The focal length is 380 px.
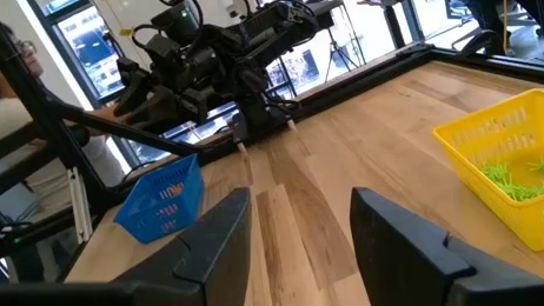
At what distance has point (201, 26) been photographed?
66.7 centimetres

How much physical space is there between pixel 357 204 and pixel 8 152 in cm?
83.7

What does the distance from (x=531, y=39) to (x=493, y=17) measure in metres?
0.374

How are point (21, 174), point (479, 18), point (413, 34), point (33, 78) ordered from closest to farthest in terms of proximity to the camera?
point (33, 78) < point (21, 174) < point (479, 18) < point (413, 34)

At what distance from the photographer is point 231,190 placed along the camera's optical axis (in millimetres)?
615

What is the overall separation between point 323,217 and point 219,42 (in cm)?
40.2

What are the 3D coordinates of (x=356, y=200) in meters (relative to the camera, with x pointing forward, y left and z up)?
(0.102, -0.022, -0.013)

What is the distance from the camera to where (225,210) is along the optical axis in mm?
89

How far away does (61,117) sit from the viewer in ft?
2.344

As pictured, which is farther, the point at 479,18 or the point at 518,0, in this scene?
the point at 479,18

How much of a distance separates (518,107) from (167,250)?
40.7cm

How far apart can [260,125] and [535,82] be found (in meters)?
0.457

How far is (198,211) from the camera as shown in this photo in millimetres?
588

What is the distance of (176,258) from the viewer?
0.216ft

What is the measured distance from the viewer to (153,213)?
1.767 feet

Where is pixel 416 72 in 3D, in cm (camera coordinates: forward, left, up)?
(73.0, -27.7, 15.5)

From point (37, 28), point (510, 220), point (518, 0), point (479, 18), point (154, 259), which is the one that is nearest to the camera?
point (154, 259)

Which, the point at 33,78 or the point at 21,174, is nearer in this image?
the point at 33,78

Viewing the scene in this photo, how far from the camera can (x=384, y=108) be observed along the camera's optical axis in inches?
25.22

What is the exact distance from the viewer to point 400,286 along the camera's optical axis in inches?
3.00

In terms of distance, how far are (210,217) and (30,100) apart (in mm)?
744

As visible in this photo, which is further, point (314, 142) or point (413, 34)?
point (413, 34)

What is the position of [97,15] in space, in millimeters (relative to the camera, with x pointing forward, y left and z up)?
(3310, 1543, 1211)
